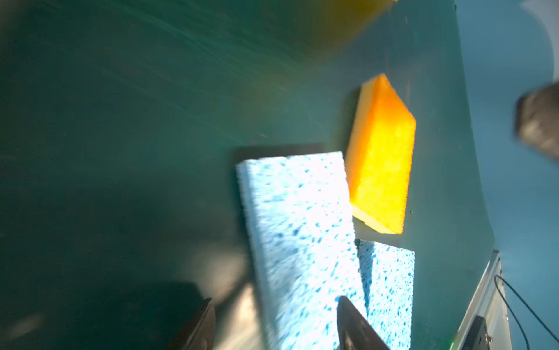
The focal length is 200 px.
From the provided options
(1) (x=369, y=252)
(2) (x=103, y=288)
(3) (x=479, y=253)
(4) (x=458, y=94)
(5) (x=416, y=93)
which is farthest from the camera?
(3) (x=479, y=253)

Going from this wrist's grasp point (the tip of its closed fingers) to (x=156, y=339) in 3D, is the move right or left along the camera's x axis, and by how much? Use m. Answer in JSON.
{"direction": "left", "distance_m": 0.052}

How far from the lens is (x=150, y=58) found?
91 mm

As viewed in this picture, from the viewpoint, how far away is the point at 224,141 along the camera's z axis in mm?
108

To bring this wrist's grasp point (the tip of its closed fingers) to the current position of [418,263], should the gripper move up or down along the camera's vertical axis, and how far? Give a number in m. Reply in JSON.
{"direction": "down", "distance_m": 0.028}

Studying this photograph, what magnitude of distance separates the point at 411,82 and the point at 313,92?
181 mm

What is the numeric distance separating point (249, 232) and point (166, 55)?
94 millimetres

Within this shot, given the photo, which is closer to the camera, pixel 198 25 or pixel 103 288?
pixel 103 288

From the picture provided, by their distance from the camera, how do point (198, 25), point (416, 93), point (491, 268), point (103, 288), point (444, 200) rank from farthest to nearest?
point (491, 268) → point (444, 200) → point (416, 93) → point (198, 25) → point (103, 288)

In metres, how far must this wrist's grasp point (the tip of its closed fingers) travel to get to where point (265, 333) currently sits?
0.036

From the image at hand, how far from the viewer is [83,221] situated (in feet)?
0.249

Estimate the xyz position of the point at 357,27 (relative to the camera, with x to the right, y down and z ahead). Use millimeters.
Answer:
(77, -144, 184)

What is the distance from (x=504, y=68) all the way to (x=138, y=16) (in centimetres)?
58.3

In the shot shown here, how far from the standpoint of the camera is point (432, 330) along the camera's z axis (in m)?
0.246

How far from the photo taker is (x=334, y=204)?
0.429 ft

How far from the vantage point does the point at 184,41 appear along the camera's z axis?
0.326ft

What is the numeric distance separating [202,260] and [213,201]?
2.8 centimetres

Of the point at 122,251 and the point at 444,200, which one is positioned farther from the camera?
the point at 444,200

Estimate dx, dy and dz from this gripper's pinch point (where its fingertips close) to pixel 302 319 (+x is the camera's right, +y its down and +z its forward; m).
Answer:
(0.017, 0.017, 0.018)

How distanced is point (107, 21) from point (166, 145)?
0.052 meters

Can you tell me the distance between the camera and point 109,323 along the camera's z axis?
3.09 inches

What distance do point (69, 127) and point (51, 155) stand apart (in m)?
0.012

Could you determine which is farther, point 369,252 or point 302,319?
point 369,252

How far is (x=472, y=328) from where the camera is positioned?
0.316 metres

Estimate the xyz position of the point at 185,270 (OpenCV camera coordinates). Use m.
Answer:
(-0.044, 0.035, 0.095)

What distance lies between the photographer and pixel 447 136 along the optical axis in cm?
30.8

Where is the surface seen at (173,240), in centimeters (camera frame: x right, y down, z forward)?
(-4.8, 2.1, 9.3)
